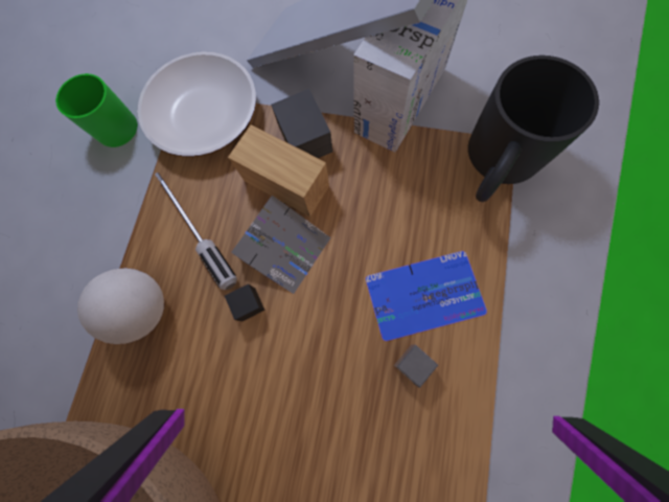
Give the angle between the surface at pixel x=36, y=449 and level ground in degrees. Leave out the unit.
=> 72
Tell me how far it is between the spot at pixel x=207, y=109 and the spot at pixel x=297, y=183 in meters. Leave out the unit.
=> 0.141
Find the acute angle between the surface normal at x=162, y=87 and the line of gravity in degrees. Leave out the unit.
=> 46
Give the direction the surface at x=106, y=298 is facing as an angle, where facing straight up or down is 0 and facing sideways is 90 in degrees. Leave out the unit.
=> 11
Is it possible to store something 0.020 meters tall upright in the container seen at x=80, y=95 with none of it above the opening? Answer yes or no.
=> Yes
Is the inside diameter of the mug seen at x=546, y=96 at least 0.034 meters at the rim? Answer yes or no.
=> Yes
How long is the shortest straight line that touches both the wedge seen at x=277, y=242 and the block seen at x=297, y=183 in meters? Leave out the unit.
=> 0.006
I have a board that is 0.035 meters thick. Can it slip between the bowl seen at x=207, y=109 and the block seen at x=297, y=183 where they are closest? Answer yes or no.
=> No
